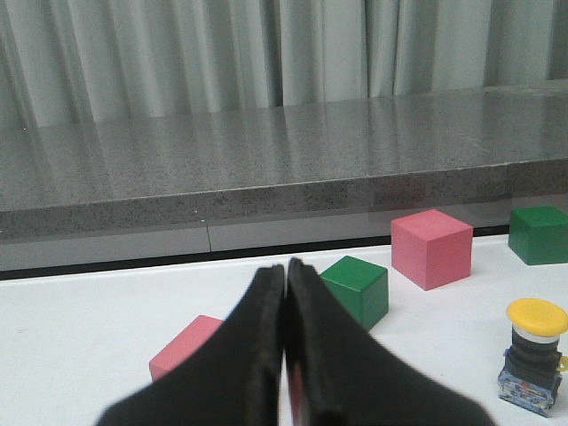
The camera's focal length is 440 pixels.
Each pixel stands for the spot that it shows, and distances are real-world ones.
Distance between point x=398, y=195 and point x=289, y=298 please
The distance is about 0.439 m.
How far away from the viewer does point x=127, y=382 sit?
About 0.366 m from the camera.
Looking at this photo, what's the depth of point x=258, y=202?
0.520 m.
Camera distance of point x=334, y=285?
Its depth is about 0.398 m.
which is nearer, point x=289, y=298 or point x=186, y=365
Closer: point x=186, y=365
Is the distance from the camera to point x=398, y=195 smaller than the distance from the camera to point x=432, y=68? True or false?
True
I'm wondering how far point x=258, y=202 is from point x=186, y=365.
Approximately 0.452 m.
